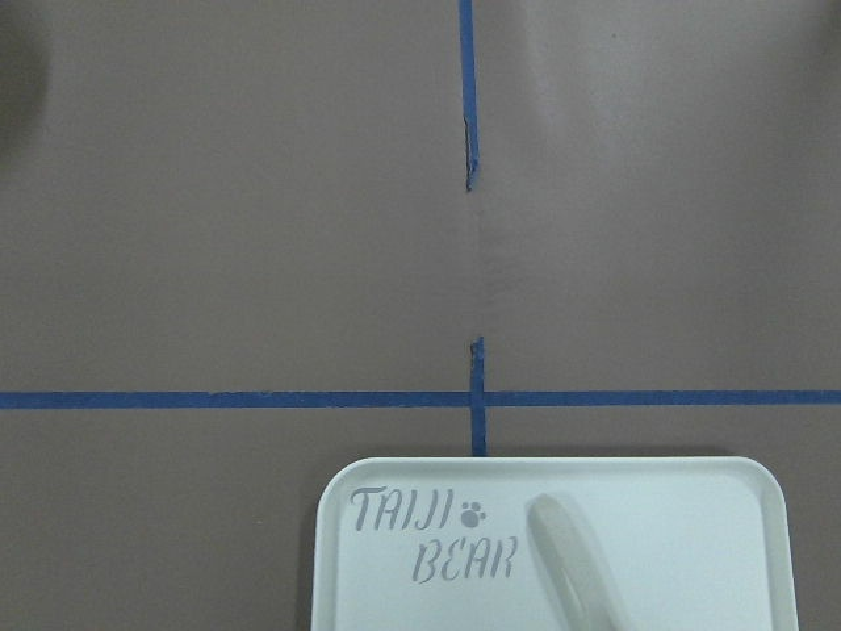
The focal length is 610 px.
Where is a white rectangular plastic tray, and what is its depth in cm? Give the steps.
Pixel: (442, 544)
Opposite edges: (317, 544), (789, 544)
Span in pixels = 789 - 317 = 472 px
Actual span: about 30.8 cm
Depth = focal length * actual span / span in pixels = 610 * 30.8 / 472 = 39.8 cm
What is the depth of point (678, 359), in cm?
42.9
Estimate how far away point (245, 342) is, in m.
0.38
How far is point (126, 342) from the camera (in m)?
0.37
